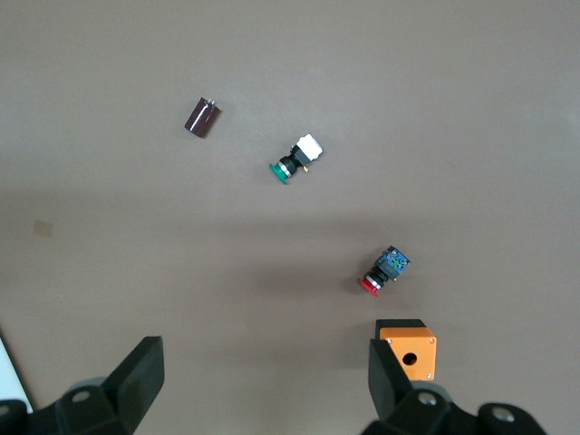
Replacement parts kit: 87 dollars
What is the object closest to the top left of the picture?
A small dark brown cylinder
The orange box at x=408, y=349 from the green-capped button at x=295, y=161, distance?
approx. 326 mm
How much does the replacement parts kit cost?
87 dollars
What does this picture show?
A robot gripper's black fingers are above a plain grey surface with a few small electronic-looking parts, a dark cylinder and an orange-and-black block on it.
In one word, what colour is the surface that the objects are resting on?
Grey
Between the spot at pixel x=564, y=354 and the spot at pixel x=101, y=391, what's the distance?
approx. 722 mm
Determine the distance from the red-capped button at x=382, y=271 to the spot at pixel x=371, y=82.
approx. 285 mm
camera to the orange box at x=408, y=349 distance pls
approx. 521 mm
